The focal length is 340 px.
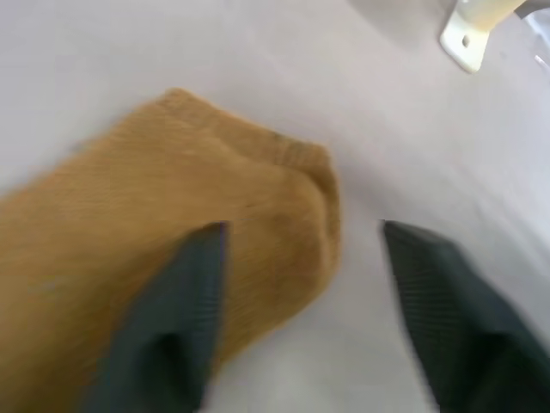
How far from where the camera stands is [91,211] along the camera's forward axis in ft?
0.314

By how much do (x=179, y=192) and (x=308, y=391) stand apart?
0.237 feet

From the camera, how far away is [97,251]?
0.090 m

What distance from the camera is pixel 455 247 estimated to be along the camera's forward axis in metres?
0.078

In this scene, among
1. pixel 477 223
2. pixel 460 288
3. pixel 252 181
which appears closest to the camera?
pixel 460 288

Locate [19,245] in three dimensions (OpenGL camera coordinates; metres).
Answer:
(-0.064, -0.010, -0.083)

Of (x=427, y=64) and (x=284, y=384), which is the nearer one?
(x=284, y=384)

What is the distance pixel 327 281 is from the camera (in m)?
0.116

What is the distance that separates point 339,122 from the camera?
0.582 feet

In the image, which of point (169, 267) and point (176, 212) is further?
point (176, 212)

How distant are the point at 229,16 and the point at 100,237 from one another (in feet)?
0.445

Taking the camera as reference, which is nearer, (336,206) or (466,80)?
(336,206)

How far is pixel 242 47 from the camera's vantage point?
0.167 metres

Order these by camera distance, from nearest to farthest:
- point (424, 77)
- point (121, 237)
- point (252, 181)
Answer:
point (121, 237) → point (252, 181) → point (424, 77)

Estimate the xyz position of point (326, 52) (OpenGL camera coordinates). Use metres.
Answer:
(0.030, 0.093, -0.202)

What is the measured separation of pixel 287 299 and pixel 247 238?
2.3 centimetres

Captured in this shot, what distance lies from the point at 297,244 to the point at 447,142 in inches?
6.32

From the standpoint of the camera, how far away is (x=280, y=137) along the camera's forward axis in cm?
13.7

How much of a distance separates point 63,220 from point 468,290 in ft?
0.326

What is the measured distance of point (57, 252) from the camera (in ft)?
0.283

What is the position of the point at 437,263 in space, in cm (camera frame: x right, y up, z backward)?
(3.5, -1.2, -7.2)

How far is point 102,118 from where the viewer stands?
11.1 centimetres
